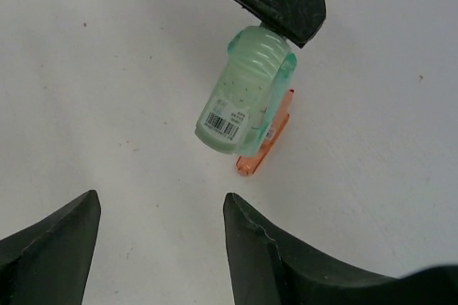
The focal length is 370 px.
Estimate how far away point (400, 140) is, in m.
0.379
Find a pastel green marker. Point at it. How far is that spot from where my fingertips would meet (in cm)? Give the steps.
Where the fingertips would meet: pixel (160, 201), depth ≈ 14.9 cm
Pastel green marker: pixel (252, 87), depth ≈ 13.4 cm
Ahead = object depth - fingertip depth = 13.4 - 14.9 = -1.5 cm
Right of the fingertips ≈ 3.4 cm
Down from the fingertips ≈ -4.3 cm
Distance = √(ahead² + right² + down²) = √((-1.5)² + 3.4² + (-4.3)²) = 5.7 cm
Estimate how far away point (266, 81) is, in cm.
13.2
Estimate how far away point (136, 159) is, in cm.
38.9
